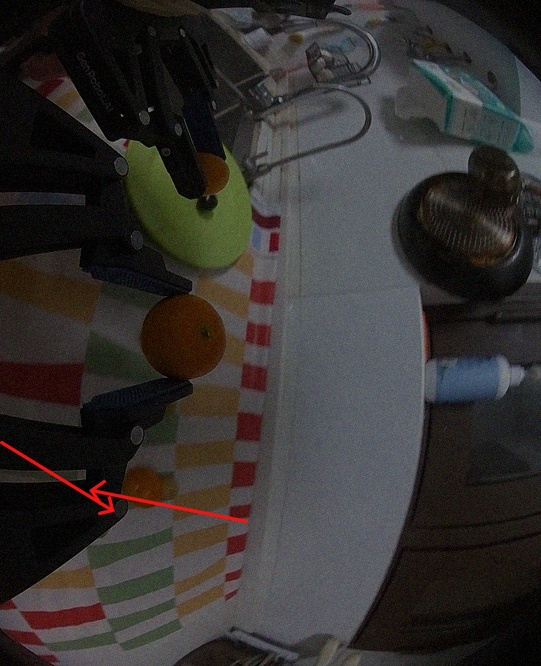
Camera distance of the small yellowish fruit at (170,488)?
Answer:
21.5 cm
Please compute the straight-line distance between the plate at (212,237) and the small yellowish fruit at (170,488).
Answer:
29.5 cm
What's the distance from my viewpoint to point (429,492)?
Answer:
27.2 cm
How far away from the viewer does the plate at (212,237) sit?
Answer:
30.7 cm
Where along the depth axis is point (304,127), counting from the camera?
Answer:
48.5 cm
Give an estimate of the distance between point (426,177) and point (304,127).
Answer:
36.3 cm
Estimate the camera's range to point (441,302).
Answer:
31.9 cm
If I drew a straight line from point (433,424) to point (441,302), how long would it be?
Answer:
18.7 cm
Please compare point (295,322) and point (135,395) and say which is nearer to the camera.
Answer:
point (135,395)
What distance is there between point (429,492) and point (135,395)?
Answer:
42.4 cm
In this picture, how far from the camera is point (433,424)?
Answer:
30.0 cm
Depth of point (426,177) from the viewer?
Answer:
30.0 cm
